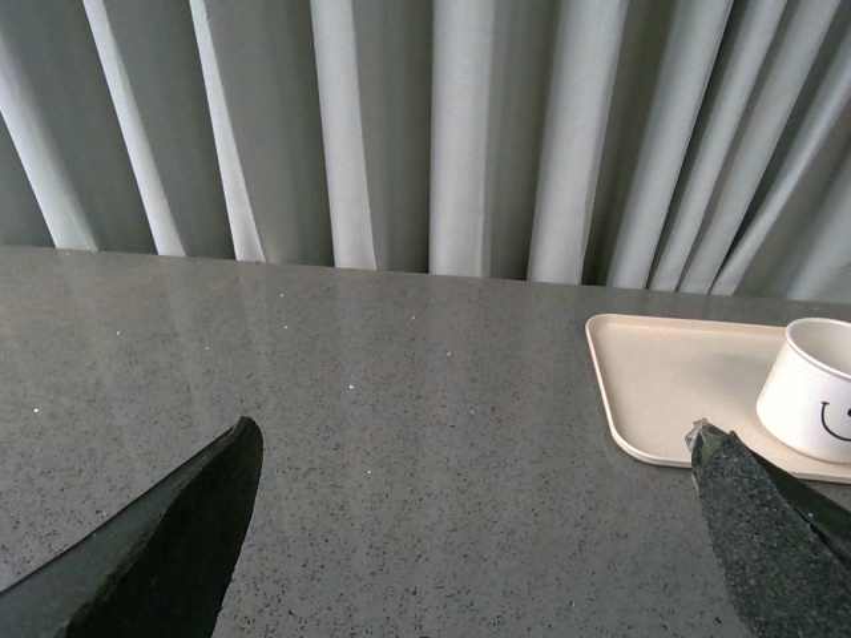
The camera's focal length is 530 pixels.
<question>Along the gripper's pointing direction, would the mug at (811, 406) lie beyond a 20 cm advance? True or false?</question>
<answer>true</answer>
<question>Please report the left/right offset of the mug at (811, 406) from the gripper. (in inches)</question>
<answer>right: 11.6</answer>
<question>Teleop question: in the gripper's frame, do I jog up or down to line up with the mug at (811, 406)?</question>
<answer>down</answer>
